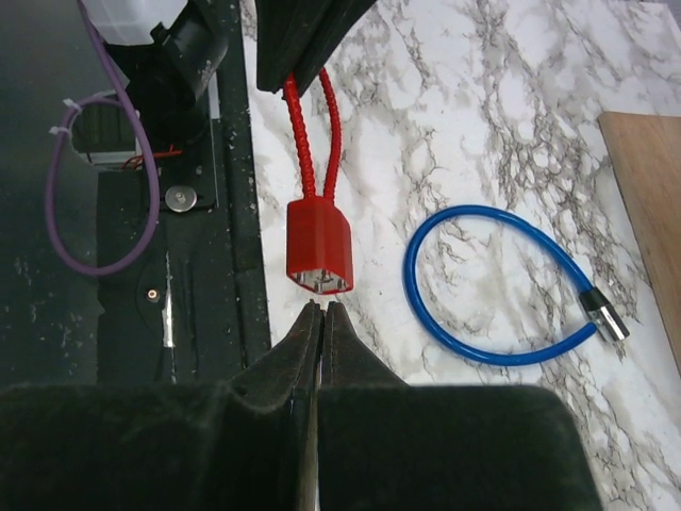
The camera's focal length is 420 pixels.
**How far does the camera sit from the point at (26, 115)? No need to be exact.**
About 17 in

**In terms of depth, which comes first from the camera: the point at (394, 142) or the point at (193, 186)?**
The point at (193, 186)

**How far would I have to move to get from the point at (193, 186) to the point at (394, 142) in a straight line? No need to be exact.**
About 9 in

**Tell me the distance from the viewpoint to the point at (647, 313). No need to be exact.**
About 19 in

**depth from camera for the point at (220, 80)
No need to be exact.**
About 19 in

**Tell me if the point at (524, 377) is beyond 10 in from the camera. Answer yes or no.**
Yes

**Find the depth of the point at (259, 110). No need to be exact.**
About 19 in

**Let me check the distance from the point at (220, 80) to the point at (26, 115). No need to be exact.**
About 8 in

